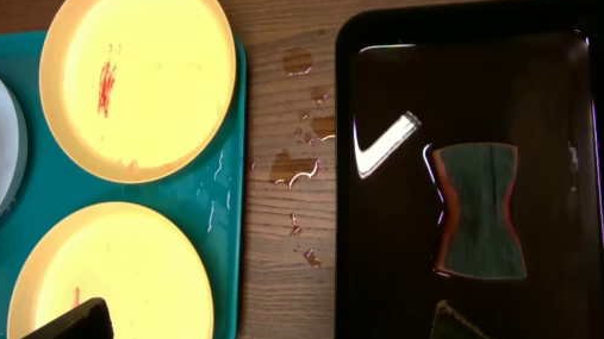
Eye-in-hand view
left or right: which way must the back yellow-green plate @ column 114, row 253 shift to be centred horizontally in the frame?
right
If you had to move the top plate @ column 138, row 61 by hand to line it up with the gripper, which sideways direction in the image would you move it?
right
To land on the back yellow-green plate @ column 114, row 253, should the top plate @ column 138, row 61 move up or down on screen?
down
